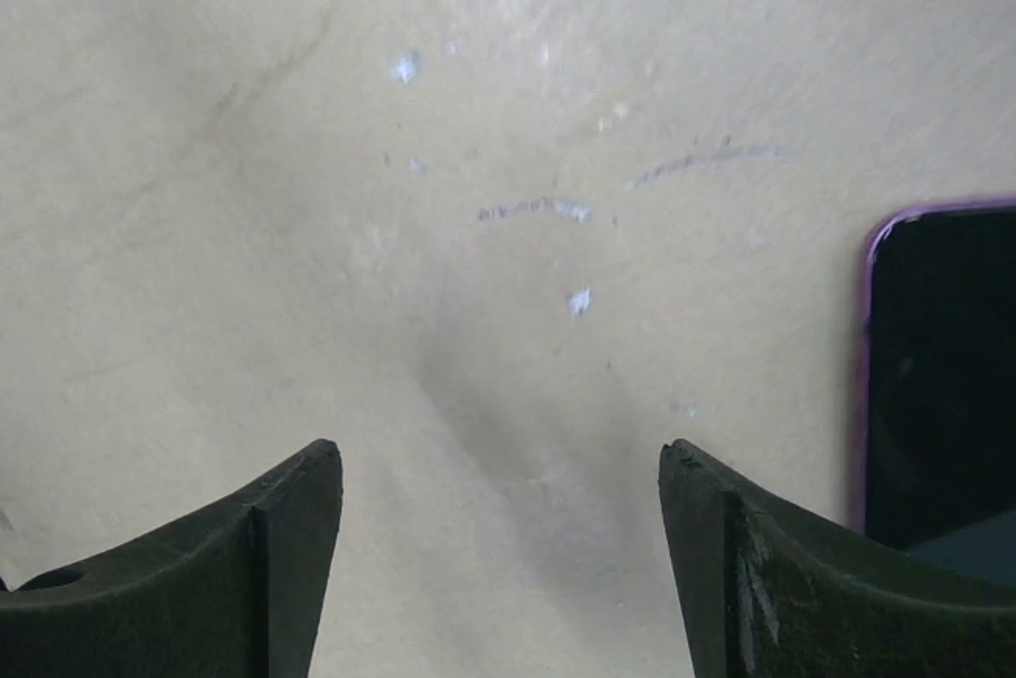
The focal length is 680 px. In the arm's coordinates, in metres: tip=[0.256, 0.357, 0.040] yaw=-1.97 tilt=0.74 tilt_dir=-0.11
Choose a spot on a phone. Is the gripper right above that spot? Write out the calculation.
Phone: pixel (1005, 470)
Going straight down, the gripper lands at: (530, 422)
Offset right in the image ~ 0.108 m
Offset up in the image ~ -0.003 m
Image right, in the arm's axes = (cos(yaw), sin(yaw)) = (cos(-1.97), sin(-1.97)) = (-0.389, -0.921)
Image up, in the arm's axes = (-sin(yaw), cos(yaw)) = (0.921, -0.389)
Move = offset right * image right + offset up * image up = 0.108 * (-0.389, -0.921) + (-0.003) * (0.921, -0.389) = (-0.045, -0.098) m
Target = tip + move = (0.256, 0.357) + (-0.045, -0.098) = (0.211, 0.259) m
Length of the move = sqrt((-0.045)**2 + (-0.098)**2) = 0.108 m
Lined up (within 0.02 m)? 0.108 >= 0.02, so no
